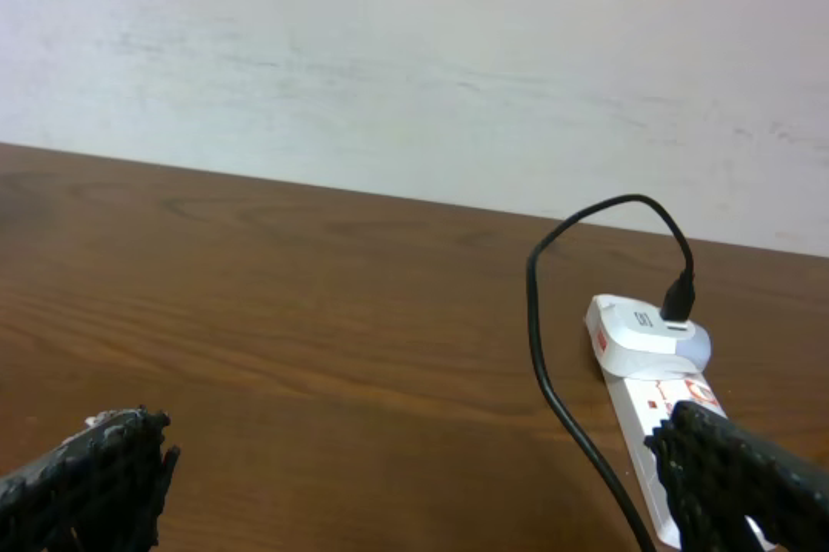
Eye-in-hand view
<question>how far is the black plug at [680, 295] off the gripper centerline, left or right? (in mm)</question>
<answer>Right 185 millimeters</answer>
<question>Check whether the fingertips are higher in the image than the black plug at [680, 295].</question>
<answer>No</answer>
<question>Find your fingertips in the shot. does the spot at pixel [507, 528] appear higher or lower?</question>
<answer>Lower</answer>
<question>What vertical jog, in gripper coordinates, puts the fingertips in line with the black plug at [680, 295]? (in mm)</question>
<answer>Down 81 millimeters</answer>
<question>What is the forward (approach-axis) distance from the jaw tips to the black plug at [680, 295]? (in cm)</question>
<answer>22.6 centimeters</answer>
